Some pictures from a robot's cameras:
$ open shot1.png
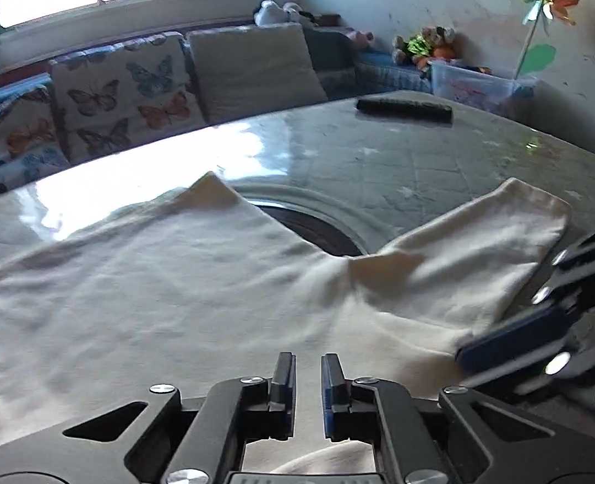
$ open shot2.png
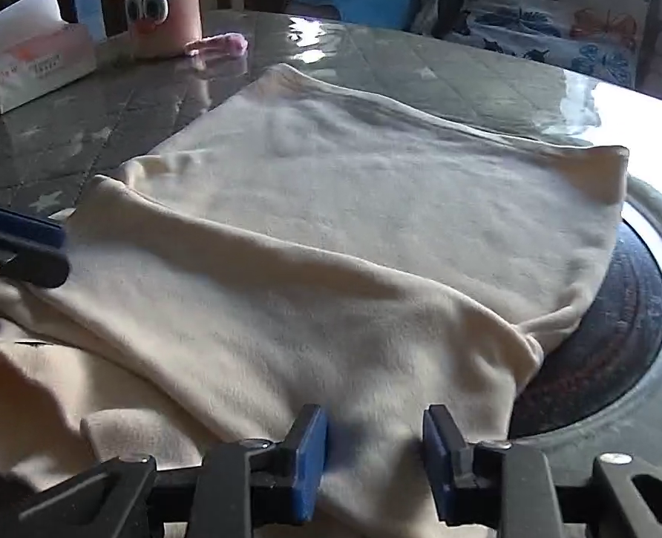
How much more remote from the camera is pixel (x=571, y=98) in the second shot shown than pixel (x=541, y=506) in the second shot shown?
Around 37.5 cm

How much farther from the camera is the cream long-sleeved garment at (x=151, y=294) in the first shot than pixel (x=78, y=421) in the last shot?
10.5 cm

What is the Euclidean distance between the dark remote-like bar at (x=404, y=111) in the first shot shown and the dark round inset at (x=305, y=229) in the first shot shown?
Around 39.5 cm

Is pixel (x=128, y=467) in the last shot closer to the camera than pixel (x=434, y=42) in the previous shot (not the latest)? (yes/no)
Yes

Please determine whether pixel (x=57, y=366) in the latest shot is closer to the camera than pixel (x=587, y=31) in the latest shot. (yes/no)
Yes

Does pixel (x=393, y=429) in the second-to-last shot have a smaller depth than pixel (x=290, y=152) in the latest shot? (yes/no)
Yes

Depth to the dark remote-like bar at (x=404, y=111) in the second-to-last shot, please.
Around 63.9 cm

